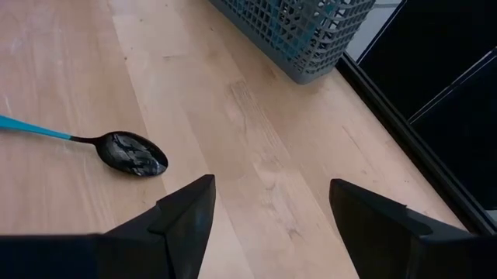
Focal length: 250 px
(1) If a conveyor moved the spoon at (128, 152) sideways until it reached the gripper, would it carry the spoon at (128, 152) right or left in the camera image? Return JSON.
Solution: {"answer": "right"}
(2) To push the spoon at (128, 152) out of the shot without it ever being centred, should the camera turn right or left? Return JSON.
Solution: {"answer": "right"}
